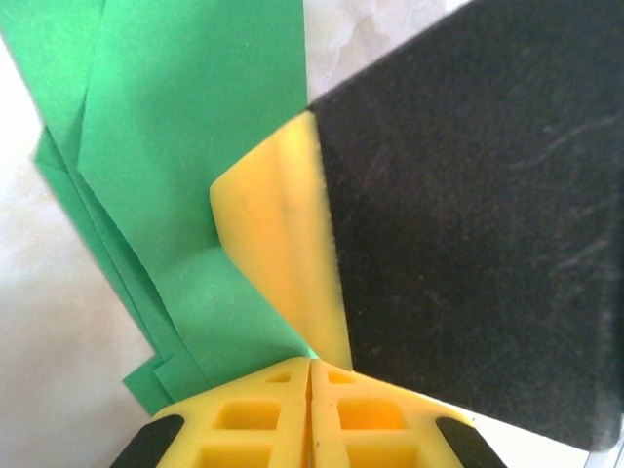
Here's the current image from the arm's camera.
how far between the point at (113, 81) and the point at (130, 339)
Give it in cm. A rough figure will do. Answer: My estimate is 5 cm.
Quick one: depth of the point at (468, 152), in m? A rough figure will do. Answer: I'd say 0.04 m.
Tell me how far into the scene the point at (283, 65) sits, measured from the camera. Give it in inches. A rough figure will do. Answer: Looks like 3 in.
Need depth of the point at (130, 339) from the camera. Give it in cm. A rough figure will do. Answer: Around 7 cm.
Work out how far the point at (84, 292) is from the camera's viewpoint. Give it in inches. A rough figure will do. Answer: Somewhere near 3 in.
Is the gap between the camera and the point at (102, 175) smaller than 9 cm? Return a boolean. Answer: True
